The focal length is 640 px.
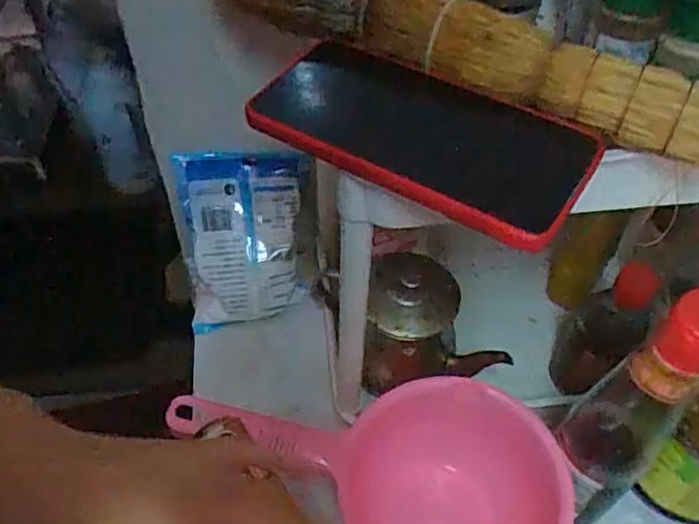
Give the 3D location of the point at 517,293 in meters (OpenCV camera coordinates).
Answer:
(0.169, 0.032, 0.638)

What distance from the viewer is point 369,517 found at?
474 mm

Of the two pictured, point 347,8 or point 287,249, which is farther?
point 287,249

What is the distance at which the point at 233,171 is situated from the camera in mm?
579

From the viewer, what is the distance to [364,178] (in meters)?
0.31

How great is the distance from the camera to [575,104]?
304mm

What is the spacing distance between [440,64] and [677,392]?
223 mm

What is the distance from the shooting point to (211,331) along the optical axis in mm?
607

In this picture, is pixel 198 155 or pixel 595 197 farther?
pixel 198 155

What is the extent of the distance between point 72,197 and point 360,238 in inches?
15.19

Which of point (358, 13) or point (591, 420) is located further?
point (591, 420)

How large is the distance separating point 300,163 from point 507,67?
0.944 ft

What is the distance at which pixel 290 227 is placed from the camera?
1.965 ft

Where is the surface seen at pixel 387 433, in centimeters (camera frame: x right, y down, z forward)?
(2.8, 12.7, 46.8)

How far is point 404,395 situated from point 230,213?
233 millimetres

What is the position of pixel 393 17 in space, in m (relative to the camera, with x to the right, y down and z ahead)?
(0.023, -0.126, 0.336)

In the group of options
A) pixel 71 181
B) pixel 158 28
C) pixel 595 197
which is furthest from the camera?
pixel 71 181

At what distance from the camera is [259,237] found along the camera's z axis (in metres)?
0.59

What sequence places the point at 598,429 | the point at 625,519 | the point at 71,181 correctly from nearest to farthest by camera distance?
the point at 598,429 → the point at 625,519 → the point at 71,181

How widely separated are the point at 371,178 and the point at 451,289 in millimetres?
239

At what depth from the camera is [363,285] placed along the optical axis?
0.40 m

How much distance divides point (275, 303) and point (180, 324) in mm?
135

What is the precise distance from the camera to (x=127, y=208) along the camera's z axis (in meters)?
0.63
